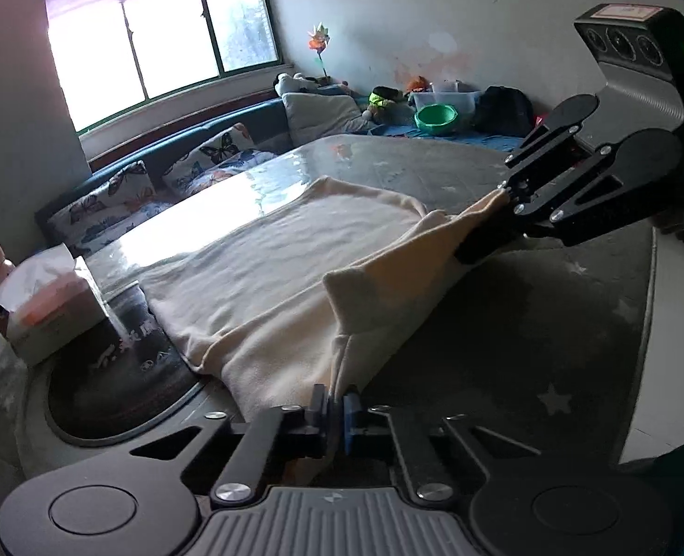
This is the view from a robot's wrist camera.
<question>how far away is the tissue box located at (44, 303) from the camera in this shot
(Unit: inches)</question>
<answer>10 inches.</answer>
<question>how far away is the spot at pixel (358, 84) from the camera in this shot
(Unit: inches)</question>
<answer>98 inches.</answer>
<question>how far away is the cream garment located at (296, 261) from the camera in this shot
(Unit: inches)</question>
<answer>13 inches.</answer>
<question>how far away is the butterfly cushions located at (147, 200) from the camera in this shot
(Unit: inches)</question>
<answer>61 inches.</answer>
<question>how far away is the spot at pixel (409, 453) from the camera in this shot
(Unit: inches)</question>
<answer>3 inches.</answer>
<question>how far away is the spot at pixel (399, 361) from the camera in this shot
(Unit: inches)</question>
<answer>8 inches.</answer>
<question>please estimate depth for the spot at pixel (378, 160)
(Unit: inches)</question>
<answer>22 inches.</answer>
<question>The spot at pixel (556, 273) closer than the spot at pixel (333, 115)? True or false?</question>
<answer>True.</answer>
